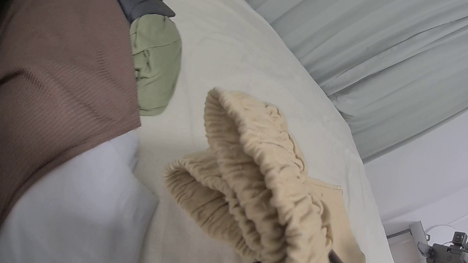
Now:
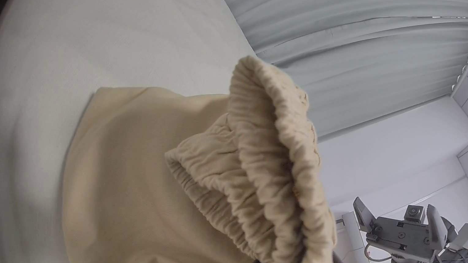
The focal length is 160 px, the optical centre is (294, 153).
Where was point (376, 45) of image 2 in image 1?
[425, 56]
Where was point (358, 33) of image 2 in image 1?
[407, 51]
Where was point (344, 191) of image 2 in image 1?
[411, 201]
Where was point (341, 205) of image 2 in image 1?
[408, 215]
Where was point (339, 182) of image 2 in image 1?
[405, 191]
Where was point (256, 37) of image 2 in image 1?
[317, 72]
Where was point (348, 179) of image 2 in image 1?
[415, 188]
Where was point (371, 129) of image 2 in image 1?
[433, 135]
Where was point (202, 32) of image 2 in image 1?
[298, 96]
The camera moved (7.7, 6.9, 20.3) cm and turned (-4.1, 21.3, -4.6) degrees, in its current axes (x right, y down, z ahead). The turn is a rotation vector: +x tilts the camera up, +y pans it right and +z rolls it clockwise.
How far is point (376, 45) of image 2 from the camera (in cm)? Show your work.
Match in image 1: (425, 56)
Lens distortion: too large to triangulate
Estimated depth ≈ 106.9 cm
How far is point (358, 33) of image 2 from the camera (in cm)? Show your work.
Match in image 1: (407, 51)
Lens distortion: too large to triangulate
Estimated depth ≈ 95.0 cm
